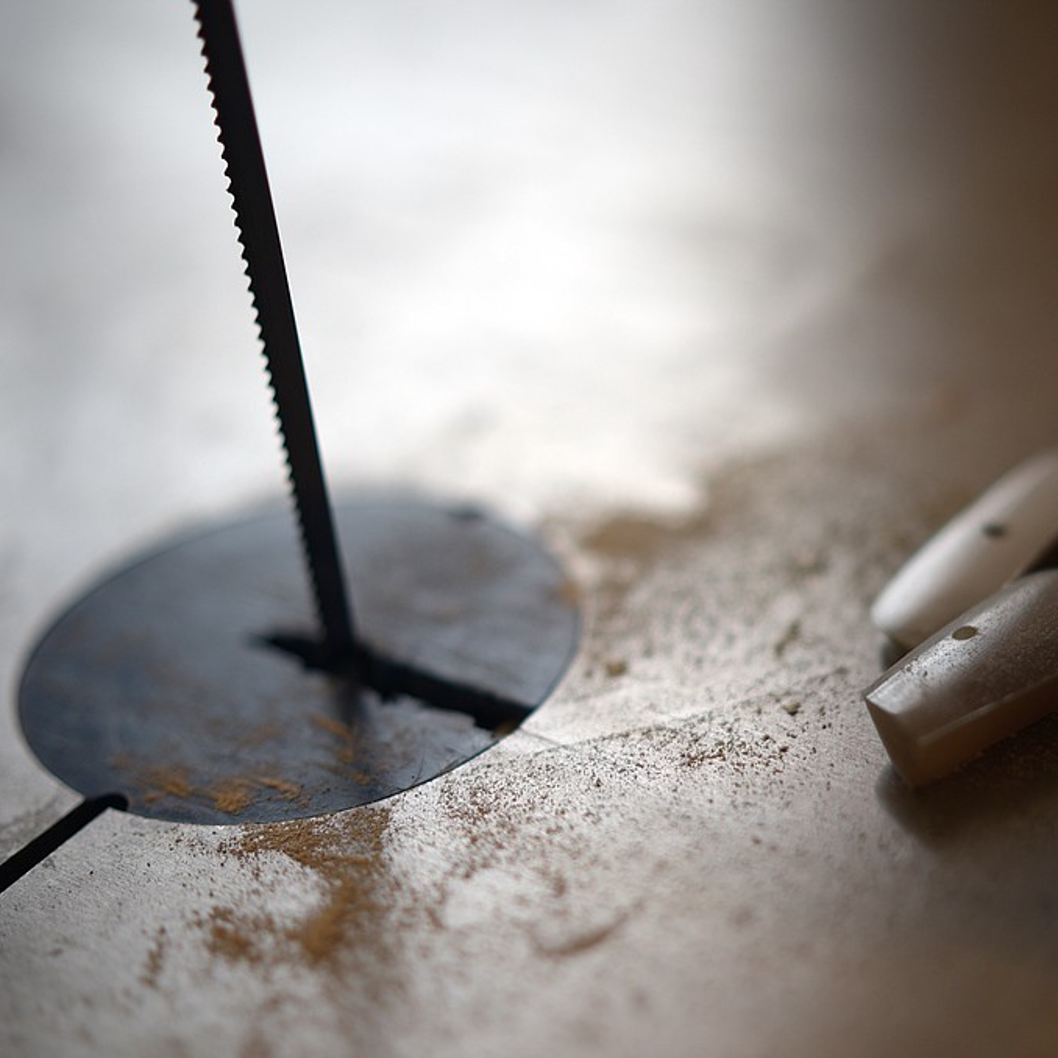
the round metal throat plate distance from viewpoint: 241 millimetres
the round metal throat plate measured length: 65 millimetres
